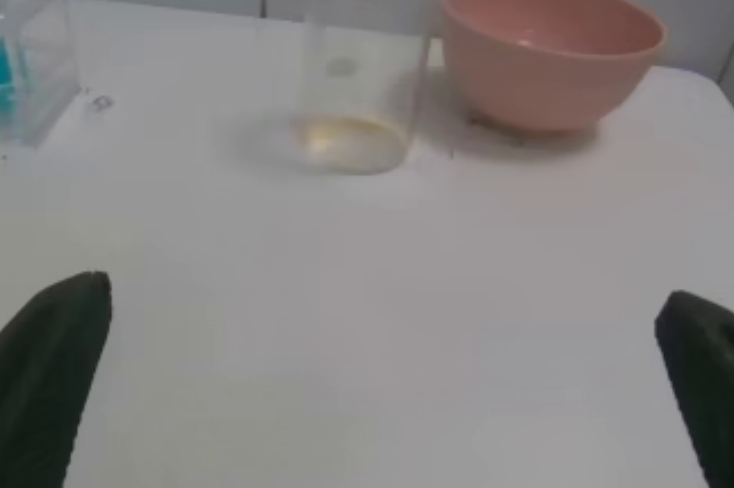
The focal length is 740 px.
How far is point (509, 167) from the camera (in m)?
0.477
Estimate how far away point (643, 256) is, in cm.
41.8
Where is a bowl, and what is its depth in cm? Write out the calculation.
Location: (545, 78)
Endpoints: (445, 55), (657, 55)
Size in pixels = 657 - 445 = 212 px
Actual size ~ 12.9 cm
Depth = focal length * actual size / size in pixels = 740 * 12.9 / 212 = 45.0 cm
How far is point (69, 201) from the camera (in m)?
0.411
